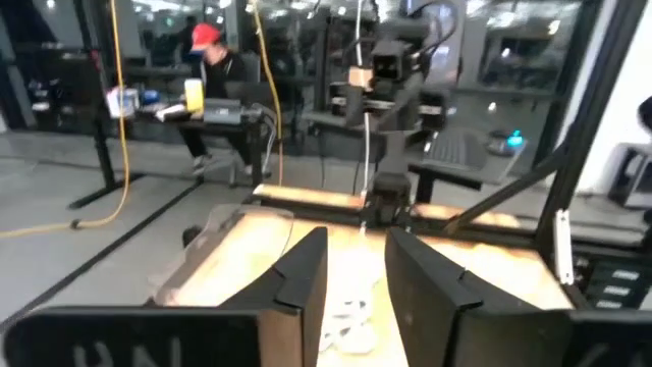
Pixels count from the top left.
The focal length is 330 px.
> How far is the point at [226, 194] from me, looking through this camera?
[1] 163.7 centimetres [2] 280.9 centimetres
2
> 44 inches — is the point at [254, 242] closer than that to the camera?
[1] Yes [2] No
1
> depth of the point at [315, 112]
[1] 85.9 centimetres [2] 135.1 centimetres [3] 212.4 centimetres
2
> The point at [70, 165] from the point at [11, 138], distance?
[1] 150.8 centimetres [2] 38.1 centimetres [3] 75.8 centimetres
1
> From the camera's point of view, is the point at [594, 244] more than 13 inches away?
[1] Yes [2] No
1
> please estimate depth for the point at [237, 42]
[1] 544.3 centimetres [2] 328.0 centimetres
2
